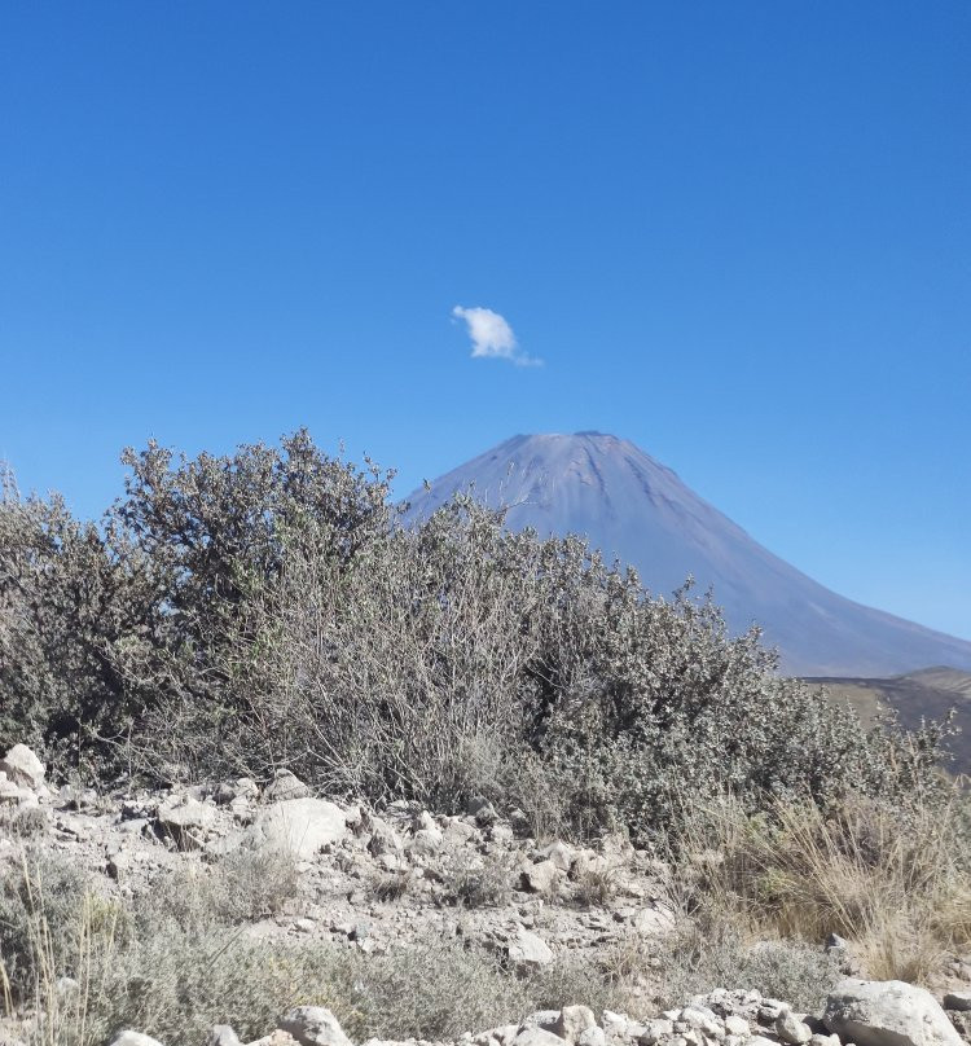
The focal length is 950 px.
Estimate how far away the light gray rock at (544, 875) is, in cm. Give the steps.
Endpoints: (519, 876), (561, 876)
True size ~ 22.2 cm
Size in the image = 561 - 519 = 42 px
Distance = focal length * true size / size in the image = 950 * 22.2 / 42 = 502.1 cm
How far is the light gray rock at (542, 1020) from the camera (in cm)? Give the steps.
Endpoints: (524, 1021), (558, 1020)
True size ~ 11.4 cm
Size in the image = sqrt((558 - 524)**2 + (1021 - 1020)**2) = 34 px
Distance = focal length * true size / size in the image = 950 * 11.4 / 34 = 318.5 cm
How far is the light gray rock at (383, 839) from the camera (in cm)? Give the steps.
Endpoints: (377, 817), (377, 856)
True size ~ 22.2 cm
Size in the image = 856 - 817 = 39 px
Distance = focal length * true size / size in the image = 950 * 22.2 / 39 = 540.8 cm
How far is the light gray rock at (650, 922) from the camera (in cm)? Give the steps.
Endpoints: (631, 921), (675, 921)
True size ~ 22.3 cm
Size in the image = 675 - 631 = 44 px
Distance = focal length * true size / size in the image = 950 * 22.3 / 44 = 481.5 cm
